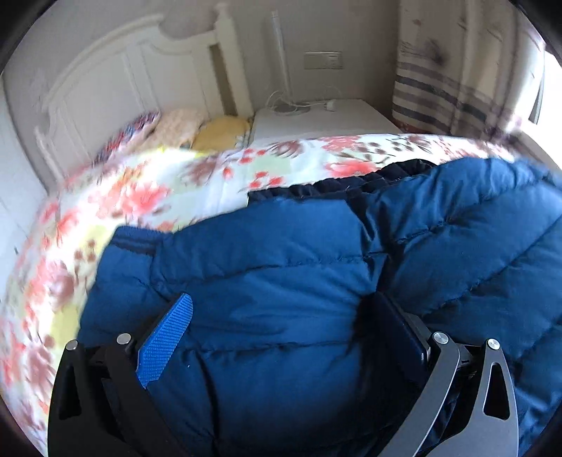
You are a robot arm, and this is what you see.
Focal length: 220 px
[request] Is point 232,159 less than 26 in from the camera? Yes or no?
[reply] yes
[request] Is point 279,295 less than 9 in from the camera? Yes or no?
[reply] yes
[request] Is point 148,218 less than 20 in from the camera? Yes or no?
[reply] yes
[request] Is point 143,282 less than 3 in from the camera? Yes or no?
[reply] no
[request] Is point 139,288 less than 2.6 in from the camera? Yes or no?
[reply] no
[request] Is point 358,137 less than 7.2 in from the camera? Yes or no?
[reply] no
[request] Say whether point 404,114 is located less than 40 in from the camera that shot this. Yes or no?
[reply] yes
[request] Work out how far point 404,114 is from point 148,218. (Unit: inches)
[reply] 33.4
